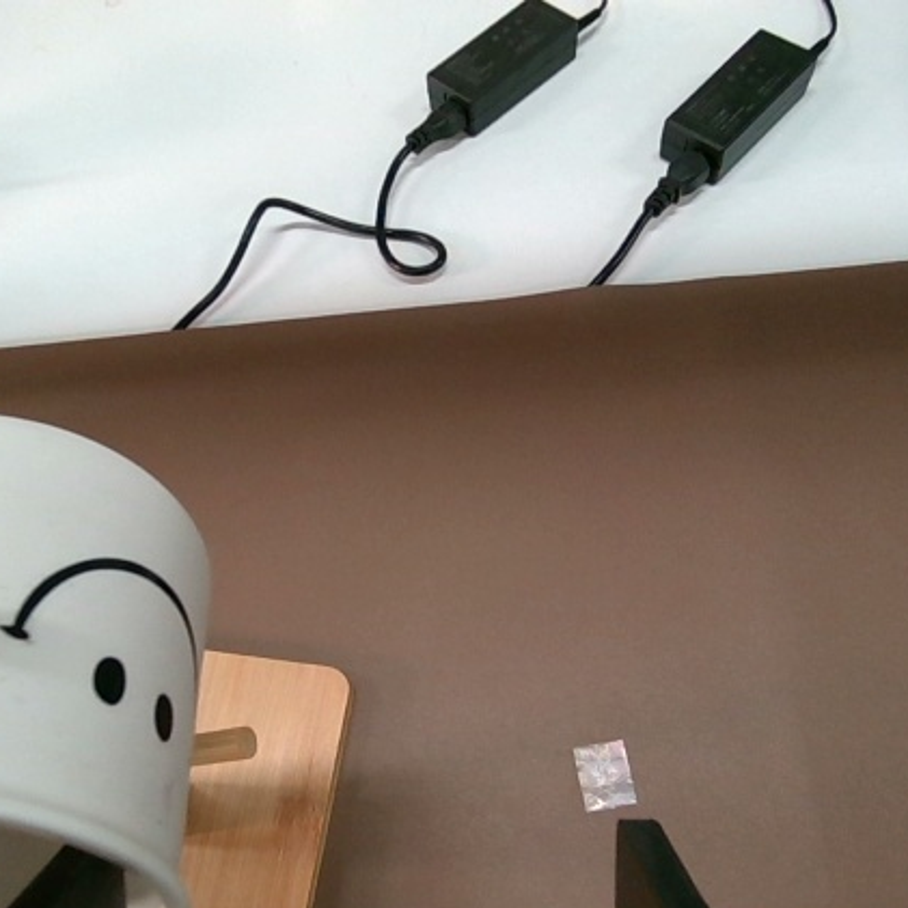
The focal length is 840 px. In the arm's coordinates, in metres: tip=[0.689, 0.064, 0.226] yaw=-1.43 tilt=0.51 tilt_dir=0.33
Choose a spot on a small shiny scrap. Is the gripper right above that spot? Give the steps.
Small shiny scrap: pixel (607, 773)
Where the gripper would land: (464, 872)
Gap right in the picture ≈ 0.069 m
Gap up in the picture ≈ 0.042 m
Picture right, in the arm's axes = (cos(yaw), sin(yaw)) = (cos(-1.43), sin(-1.43)) = (0.140, -0.990)
Picture up, in the arm's axes = (-sin(yaw), cos(yaw)) = (0.990, 0.140)
Move = gap right · picture right + gap up · picture up = 0.069 · (0.140, -0.990) + 0.042 · (0.990, 0.140) = (0.051, -0.062) m
Target = tip + move = (0.689, 0.064) + (0.051, -0.062) = (0.740, 0.002) m
Length of the move = √(0.051² + (-0.062)²) = 0.080 m
Lined up (within 0.02 m)? 0.080 ≥ 0.02, so no
